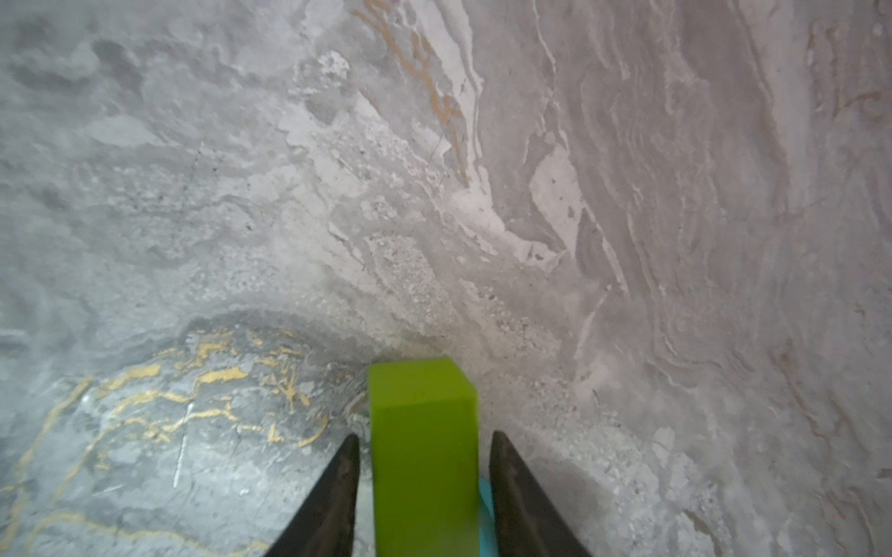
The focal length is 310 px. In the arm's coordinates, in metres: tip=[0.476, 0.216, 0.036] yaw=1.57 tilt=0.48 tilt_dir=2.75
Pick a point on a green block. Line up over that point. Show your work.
Green block: pixel (441, 476)
Spot straight below the gripper: (430, 452)
Error right in the image ≈ -0.001 m
Error up in the image ≈ 0.003 m
Image right, in the arm's axes = (cos(yaw), sin(yaw)) = (cos(1.57), sin(1.57)) = (0.001, 1.000)
Image up, in the arm's axes = (-sin(yaw), cos(yaw)) = (-1.000, 0.001)
Move = error right × image right + error up × image up = -0.001 × (0.001, 1.000) + 0.003 × (-1.000, 0.001) = (-0.003, -0.001) m
Target = tip + move = (0.476, 0.216) + (-0.003, -0.001) = (0.473, 0.215) m
Length of the move = √((-0.003)² + (-0.001)²) = 0.003 m
Lined up before the move (within 0.02 m)? 0.003 < 0.02, so yes
